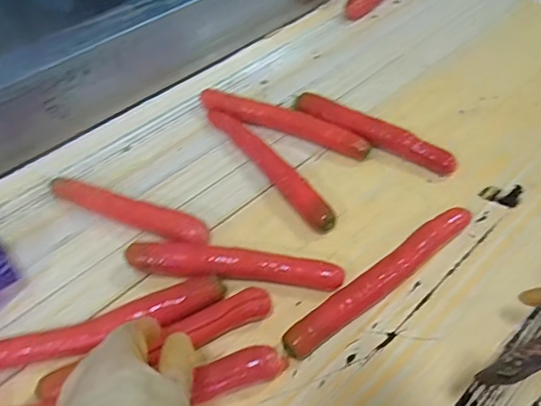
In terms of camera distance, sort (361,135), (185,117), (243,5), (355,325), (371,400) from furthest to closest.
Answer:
(243,5)
(185,117)
(361,135)
(355,325)
(371,400)

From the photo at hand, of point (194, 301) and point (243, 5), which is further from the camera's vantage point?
point (243, 5)

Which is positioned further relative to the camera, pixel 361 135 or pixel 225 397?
pixel 361 135

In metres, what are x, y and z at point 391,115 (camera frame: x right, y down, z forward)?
(0.178, -0.128, 0.758)

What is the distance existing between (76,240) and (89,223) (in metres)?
0.026

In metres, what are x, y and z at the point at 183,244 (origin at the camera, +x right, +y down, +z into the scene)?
(-0.095, 0.046, 0.595)

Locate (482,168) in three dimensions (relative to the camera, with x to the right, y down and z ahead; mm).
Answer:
(279, -45, 669)

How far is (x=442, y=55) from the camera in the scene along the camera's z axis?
84.0 centimetres

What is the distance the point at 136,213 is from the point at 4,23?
1081 mm

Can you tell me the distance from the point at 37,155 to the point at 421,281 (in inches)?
20.44

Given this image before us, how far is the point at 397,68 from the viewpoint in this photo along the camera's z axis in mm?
796

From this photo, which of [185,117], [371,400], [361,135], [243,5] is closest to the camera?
[371,400]

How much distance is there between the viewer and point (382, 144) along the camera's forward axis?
0.700 m

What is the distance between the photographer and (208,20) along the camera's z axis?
840 mm

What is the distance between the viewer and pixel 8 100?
0.692m

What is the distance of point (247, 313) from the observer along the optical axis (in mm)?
547

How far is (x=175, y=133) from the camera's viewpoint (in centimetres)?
76.1

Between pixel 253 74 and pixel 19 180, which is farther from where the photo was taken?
pixel 253 74

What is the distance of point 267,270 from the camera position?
1.897 feet

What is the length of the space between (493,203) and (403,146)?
0.453 feet

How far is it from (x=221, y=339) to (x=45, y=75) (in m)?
0.412

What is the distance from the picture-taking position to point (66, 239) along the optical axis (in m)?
0.658

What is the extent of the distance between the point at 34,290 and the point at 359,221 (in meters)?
0.380
